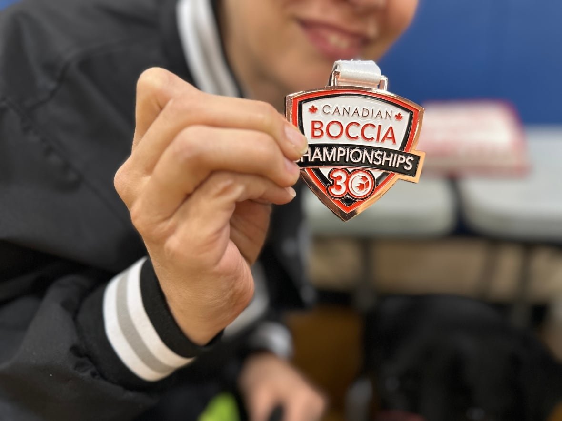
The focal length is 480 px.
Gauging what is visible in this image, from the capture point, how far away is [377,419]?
98 centimetres

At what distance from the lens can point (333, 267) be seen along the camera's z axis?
155 centimetres

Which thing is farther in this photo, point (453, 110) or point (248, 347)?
point (453, 110)

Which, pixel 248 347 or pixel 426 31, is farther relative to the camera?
pixel 426 31

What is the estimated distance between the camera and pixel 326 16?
1.48 ft

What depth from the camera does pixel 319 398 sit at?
71cm

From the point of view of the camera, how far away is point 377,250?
155cm

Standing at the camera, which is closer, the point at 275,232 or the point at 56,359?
the point at 56,359

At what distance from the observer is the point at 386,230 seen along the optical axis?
1.03 metres

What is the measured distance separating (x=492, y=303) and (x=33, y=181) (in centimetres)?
143

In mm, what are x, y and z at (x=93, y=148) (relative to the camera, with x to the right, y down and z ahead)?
(-195, -64, 502)

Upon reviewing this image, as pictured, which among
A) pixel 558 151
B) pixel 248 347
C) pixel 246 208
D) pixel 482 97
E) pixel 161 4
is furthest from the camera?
pixel 482 97

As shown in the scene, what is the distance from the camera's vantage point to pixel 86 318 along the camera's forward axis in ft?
1.31

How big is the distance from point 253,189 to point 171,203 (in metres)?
0.05

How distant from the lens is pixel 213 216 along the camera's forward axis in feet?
0.94

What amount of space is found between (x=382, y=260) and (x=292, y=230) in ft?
2.86

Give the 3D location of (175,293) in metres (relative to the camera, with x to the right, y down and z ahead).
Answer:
(-0.07, 0.06, 0.34)

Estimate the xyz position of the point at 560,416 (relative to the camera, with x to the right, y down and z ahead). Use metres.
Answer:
(0.66, 0.48, 1.14)

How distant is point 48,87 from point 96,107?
49mm

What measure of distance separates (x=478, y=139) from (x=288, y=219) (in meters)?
0.60

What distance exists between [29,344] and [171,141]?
0.22 m

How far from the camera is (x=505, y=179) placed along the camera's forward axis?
105 centimetres

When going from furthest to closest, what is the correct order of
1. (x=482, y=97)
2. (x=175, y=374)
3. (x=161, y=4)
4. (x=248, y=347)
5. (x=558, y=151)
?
(x=482, y=97)
(x=558, y=151)
(x=248, y=347)
(x=161, y=4)
(x=175, y=374)
